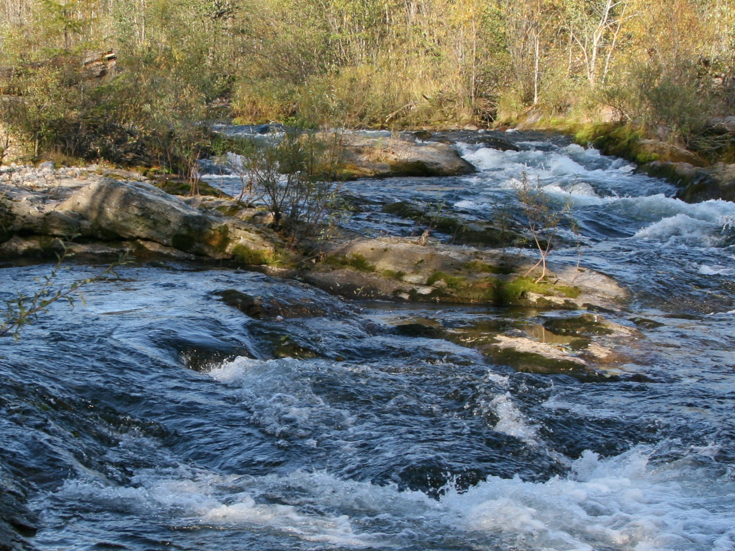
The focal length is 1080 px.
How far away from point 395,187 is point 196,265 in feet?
26.6

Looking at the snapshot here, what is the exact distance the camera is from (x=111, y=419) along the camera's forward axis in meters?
8.06

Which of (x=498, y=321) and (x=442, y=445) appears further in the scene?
(x=498, y=321)

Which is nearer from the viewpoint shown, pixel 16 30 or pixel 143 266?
pixel 143 266

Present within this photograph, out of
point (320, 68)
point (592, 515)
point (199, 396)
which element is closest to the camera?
point (592, 515)

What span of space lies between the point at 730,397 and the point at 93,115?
13.2 meters

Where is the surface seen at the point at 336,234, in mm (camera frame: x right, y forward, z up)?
(-443, 14711, 551)

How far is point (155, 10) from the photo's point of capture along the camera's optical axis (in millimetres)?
24884

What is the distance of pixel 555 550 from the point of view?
6185 millimetres

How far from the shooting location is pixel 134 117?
19258 millimetres

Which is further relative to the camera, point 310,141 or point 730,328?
point 310,141

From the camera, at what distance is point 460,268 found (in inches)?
515

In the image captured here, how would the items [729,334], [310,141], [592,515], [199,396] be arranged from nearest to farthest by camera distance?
[592,515], [199,396], [729,334], [310,141]

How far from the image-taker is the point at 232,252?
1363cm

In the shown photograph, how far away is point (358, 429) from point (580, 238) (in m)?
8.83

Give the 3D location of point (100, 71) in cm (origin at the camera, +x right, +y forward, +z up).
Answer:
(-501, 2008, 382)

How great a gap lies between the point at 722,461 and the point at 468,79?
28171 millimetres

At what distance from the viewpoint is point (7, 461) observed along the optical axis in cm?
686

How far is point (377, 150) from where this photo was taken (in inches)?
917

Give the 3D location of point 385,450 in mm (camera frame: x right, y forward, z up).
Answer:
(120, 7744, -1260)

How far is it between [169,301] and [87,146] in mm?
8726

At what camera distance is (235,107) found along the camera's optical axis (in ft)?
96.8

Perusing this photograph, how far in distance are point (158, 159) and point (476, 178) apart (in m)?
6.75
